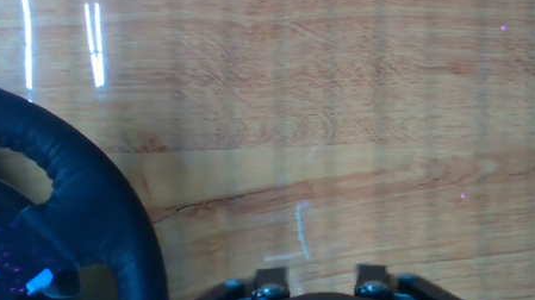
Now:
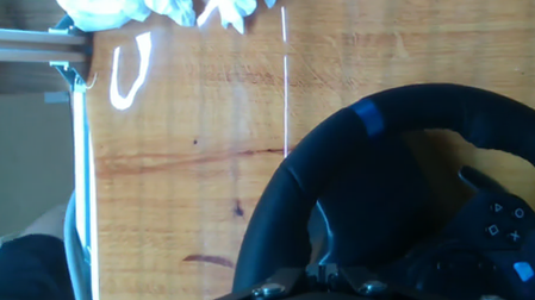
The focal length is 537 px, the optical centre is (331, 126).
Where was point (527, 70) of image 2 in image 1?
[73, 68]
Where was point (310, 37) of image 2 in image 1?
out of view
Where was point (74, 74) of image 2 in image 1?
out of view
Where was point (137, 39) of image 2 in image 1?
out of view
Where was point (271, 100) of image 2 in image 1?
out of view
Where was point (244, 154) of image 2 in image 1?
out of view
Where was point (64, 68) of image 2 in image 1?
out of view
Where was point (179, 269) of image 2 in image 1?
out of view
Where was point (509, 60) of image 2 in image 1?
[53, 57]
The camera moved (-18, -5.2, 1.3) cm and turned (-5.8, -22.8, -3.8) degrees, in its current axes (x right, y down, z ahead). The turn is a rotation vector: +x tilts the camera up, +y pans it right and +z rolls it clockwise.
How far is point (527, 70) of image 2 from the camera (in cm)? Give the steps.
Same point in image 1: (73, 68)
Lens distortion: small
Corrected for the turn = (73, 68) rotated by (5.8, 22.8, 3.8) degrees = (308, 11)
Parallax in x = 308 - 527 = -219 px
Pixels from centre = 308 - 331 = -23 px
Depth = (focal length * move right - pixels from centre * move ahead) / parallax = (537 * (-18) - (-23) * 1.3) / (-219) = (-9666 - (-29.9)) / (-219) = -9636.1 / (-219) = 44.0 cm
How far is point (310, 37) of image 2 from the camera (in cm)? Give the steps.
Same point in image 1: out of view, so can't triangulate
Depth: about 51.2 cm
